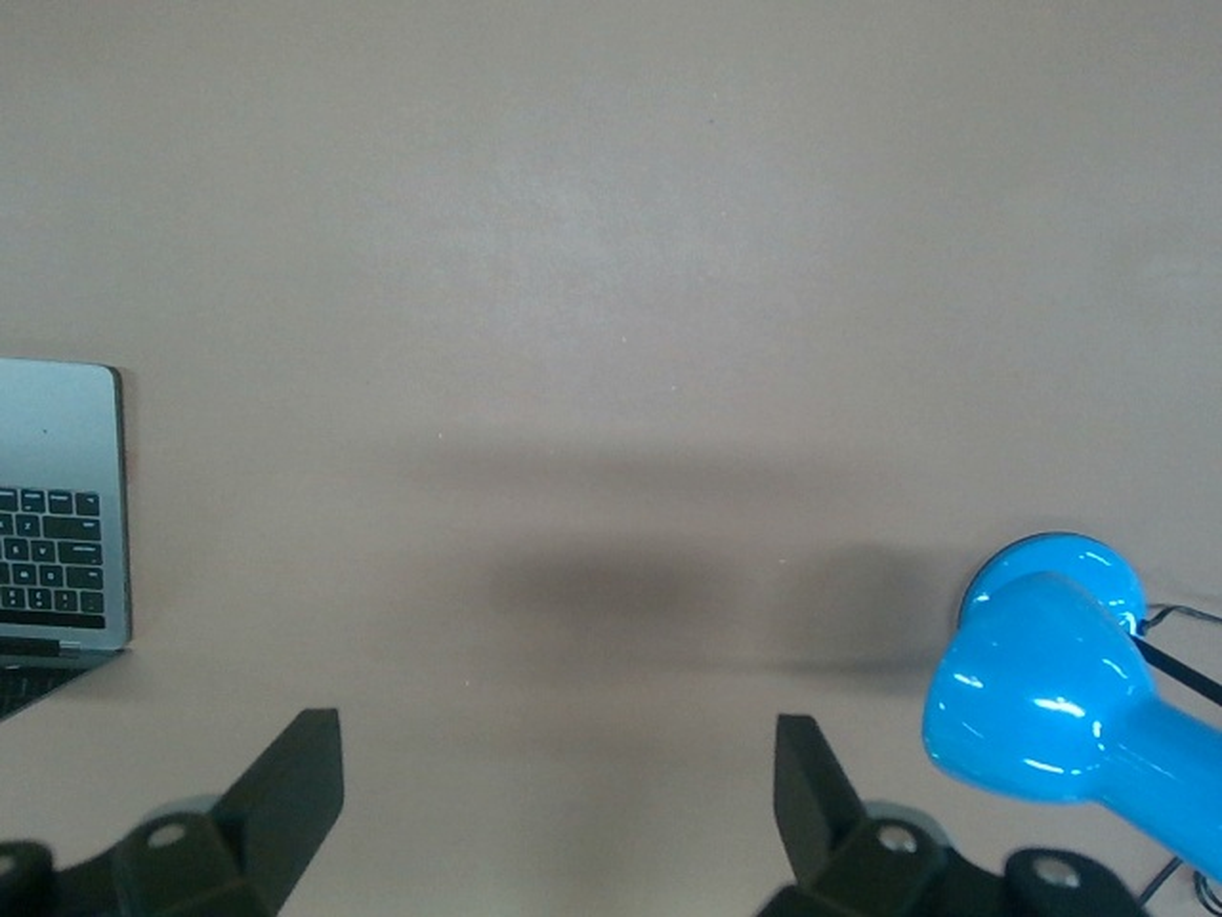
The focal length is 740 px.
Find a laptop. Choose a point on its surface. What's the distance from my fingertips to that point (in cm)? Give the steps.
Where the fingertips would meet: at (567, 730), depth ≈ 16.4 cm
Laptop: at (65, 602), depth ≈ 54.0 cm
Ahead = object depth - fingertip depth = 54.0 - 16.4 = 37.6 cm
Right of the fingertips ≈ -39.5 cm
Down from the fingertips ≈ 4.5 cm
Total distance = √(ahead² + right² + down²) = √(37.6² + (-39.5)² + 4.5²) = 54.7 cm
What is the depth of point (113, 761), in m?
0.571
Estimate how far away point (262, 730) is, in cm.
56.9
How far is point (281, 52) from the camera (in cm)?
48.8
